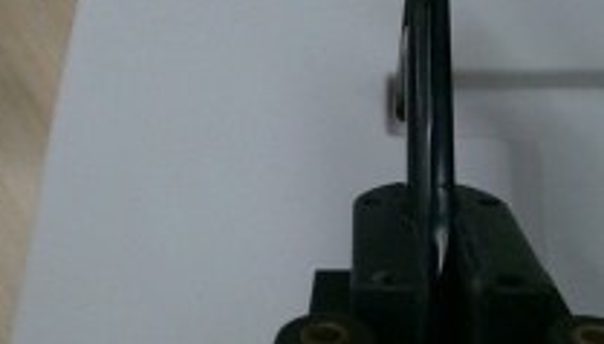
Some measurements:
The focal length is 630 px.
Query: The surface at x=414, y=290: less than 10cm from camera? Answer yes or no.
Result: Yes.
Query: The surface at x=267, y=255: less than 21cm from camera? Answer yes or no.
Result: Yes.
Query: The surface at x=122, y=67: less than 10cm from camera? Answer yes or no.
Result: No.
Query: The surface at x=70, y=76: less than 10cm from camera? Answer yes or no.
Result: No.
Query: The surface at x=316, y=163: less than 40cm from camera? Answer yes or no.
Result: Yes.
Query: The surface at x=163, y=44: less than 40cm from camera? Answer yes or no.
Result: Yes.
